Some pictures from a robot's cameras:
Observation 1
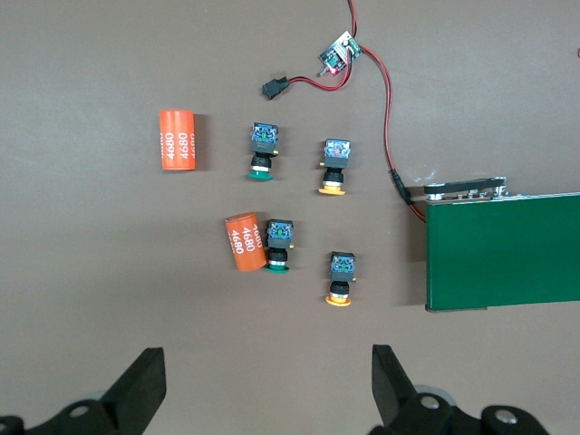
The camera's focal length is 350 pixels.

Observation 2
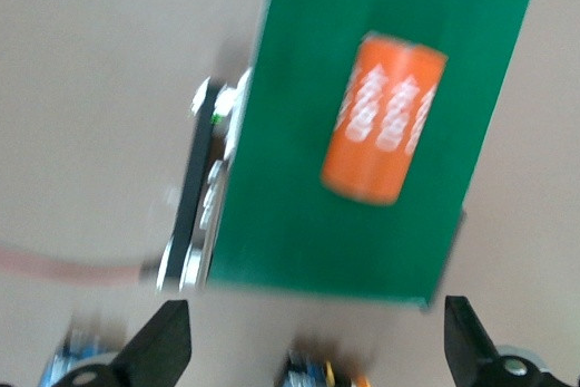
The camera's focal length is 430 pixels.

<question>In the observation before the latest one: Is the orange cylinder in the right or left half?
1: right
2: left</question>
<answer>2: left</answer>
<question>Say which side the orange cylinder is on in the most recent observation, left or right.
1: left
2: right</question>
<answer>2: right</answer>
